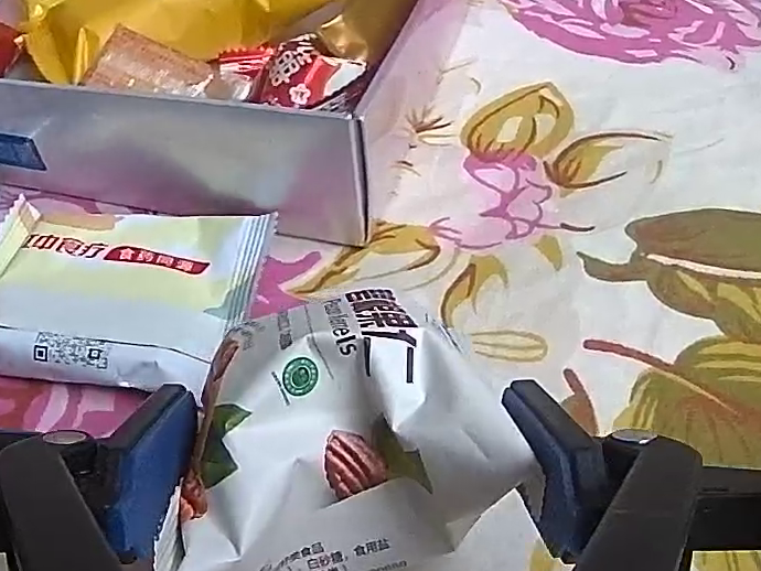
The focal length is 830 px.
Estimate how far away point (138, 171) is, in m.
0.24
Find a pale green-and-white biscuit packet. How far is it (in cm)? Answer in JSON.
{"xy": [107, 290], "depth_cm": 21.5}
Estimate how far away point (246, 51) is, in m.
0.29
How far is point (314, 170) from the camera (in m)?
0.22
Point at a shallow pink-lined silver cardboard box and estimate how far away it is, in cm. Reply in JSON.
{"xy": [173, 147], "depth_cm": 23.2}
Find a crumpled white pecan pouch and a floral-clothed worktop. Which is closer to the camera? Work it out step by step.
Crumpled white pecan pouch: at (350, 433), depth ≈ 12.1 cm
Floral-clothed worktop: at (736, 147), depth ≈ 26.1 cm
Compare the depths: 12.1 < 26.1
Closer to the camera: crumpled white pecan pouch
